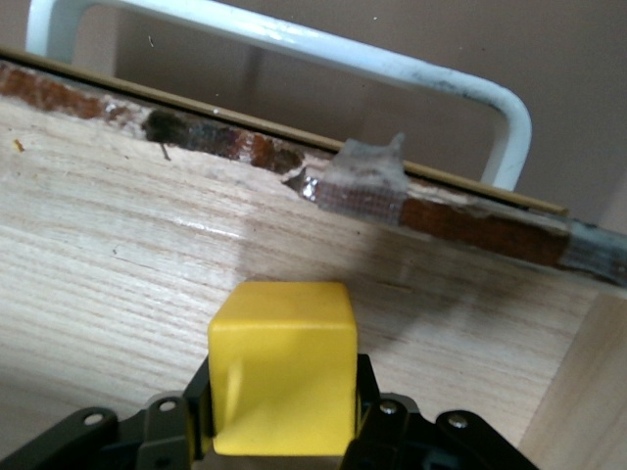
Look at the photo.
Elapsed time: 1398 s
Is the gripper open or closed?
Closed around an object
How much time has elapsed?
1398 seconds have elapsed.
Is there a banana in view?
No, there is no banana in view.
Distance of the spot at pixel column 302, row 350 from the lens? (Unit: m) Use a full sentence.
From the lens, the spot at pixel column 302, row 350 is about 0.123 metres away.
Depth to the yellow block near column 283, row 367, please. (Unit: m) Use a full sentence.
The depth of the yellow block near column 283, row 367 is 0.123 metres.
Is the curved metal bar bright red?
No, the curved bar is white or pale grey.
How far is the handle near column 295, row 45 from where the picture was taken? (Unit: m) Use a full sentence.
Along the camera's viewing axis, the handle near column 295, row 45 is 0.117 metres out.
